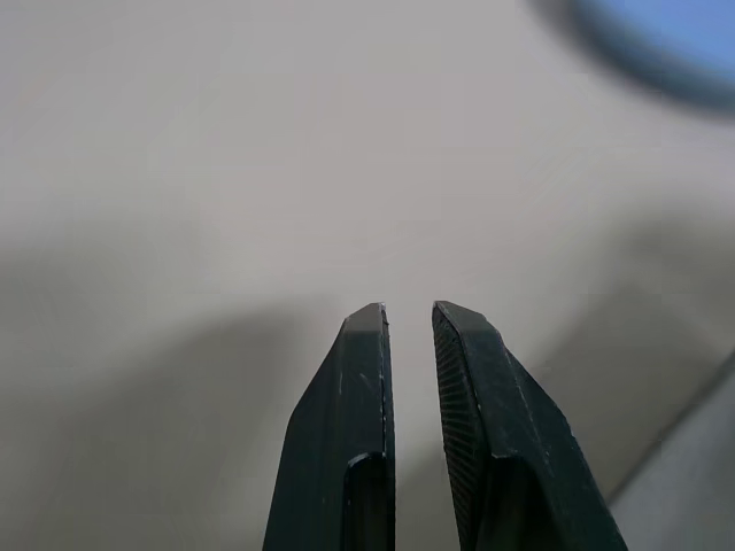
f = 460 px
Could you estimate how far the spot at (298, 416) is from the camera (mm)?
It's 68 mm away.

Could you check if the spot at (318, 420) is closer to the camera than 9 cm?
Yep

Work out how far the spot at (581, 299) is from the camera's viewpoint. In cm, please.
Depth: 16.8 cm.

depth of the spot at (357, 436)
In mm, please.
Close to 60 mm.

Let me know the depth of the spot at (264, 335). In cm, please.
Maybe 13.6 cm.

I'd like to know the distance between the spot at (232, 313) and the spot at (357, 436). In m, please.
Roughly 0.089 m.

